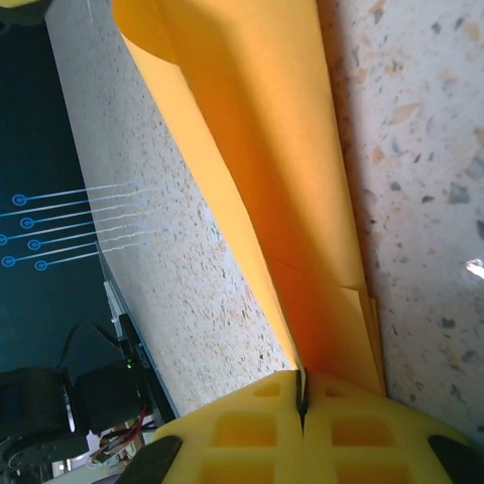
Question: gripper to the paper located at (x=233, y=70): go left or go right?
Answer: Left

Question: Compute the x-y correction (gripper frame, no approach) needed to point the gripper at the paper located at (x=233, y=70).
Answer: 14 mm left, 69 mm up

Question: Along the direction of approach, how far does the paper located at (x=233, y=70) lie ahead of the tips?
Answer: Approx. 16 mm

